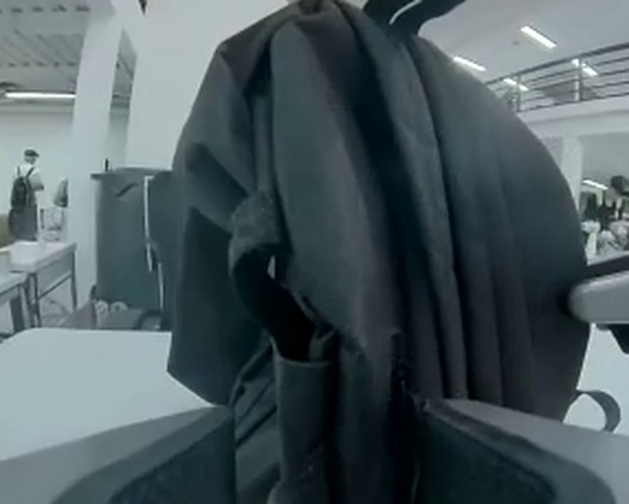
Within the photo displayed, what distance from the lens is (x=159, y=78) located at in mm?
3040

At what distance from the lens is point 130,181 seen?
2010 millimetres

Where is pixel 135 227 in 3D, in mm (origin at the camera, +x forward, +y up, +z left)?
(2053, 158, 1189)

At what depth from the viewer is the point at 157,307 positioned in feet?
6.938

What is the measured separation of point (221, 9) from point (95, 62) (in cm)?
170.3

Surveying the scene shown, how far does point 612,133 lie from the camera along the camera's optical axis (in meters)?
3.384

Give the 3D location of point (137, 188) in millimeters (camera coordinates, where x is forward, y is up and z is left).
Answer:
(2028, 418, 1169)

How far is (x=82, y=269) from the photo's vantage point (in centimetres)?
223.9

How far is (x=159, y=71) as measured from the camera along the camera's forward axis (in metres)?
3.028

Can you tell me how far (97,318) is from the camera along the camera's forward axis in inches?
79.73

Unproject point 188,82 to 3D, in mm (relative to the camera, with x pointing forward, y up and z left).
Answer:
(3151, 1779, 1338)

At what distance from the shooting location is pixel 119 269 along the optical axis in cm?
205.9

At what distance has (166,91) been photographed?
308.4cm
